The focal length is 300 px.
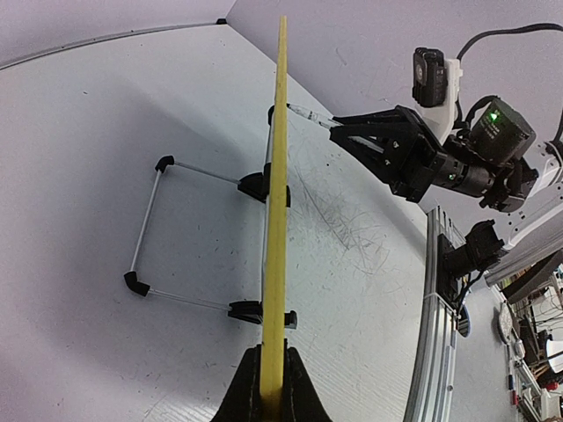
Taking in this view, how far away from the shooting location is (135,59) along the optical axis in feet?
1.302

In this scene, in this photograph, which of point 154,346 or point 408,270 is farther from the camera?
point 408,270

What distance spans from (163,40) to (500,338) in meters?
1.071

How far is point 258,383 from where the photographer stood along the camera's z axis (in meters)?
0.070

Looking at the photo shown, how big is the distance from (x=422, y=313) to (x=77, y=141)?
0.574 m

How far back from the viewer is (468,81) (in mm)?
520

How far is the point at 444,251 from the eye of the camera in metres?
0.587

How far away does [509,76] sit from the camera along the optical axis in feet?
1.526

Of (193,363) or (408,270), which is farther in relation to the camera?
(408,270)

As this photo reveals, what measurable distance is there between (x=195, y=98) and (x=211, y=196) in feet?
0.588

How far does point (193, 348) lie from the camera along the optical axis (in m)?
0.237

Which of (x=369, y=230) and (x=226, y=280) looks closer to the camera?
(x=226, y=280)

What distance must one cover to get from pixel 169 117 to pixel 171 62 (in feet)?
0.455

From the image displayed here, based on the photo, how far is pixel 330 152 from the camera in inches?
22.09

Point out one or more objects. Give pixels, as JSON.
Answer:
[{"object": "thin wire stand", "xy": [145, 220]}]

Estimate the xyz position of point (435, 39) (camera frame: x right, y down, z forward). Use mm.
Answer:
(347, -356, 508)

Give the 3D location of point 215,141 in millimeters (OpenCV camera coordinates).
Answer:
(-79, -87, 397)

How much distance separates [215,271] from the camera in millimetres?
293
